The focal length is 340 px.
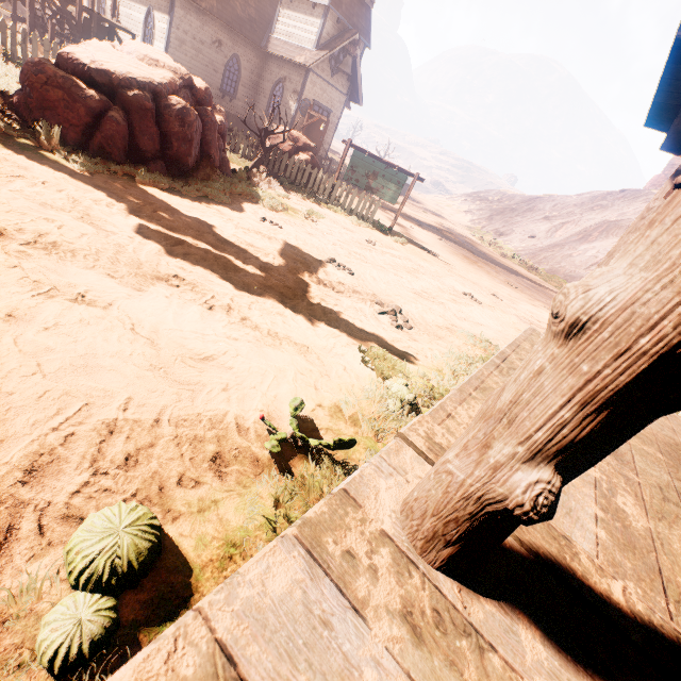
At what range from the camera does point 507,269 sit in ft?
72.3

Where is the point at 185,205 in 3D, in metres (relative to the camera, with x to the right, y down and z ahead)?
(-2.77, -2.41, 6.10)

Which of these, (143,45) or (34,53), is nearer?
(143,45)

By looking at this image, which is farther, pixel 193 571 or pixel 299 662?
pixel 193 571

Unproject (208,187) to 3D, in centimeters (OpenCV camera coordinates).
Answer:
(-290, -334, 745)

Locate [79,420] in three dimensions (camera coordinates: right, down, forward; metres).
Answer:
(-1.56, 0.48, 2.03)

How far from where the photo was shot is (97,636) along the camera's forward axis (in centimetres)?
124

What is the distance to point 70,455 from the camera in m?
1.85

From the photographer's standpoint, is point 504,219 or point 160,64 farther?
point 504,219

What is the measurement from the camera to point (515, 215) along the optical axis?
51.6 meters

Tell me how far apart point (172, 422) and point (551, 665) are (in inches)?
86.7

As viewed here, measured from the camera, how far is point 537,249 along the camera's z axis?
36312 millimetres

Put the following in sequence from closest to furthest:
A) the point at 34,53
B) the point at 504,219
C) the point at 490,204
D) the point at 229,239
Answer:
the point at 229,239 < the point at 34,53 < the point at 504,219 < the point at 490,204

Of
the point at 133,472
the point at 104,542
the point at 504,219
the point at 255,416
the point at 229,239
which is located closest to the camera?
the point at 104,542

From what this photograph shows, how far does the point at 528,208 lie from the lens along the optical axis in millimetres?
52531

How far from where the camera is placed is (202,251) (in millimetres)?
4789

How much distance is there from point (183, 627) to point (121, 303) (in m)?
3.06

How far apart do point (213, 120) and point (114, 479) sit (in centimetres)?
872

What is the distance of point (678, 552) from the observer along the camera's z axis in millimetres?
1709

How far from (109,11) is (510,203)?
56389 millimetres

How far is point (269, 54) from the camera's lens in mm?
21297

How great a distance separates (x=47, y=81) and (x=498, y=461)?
8.16m

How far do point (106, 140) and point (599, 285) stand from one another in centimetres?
777
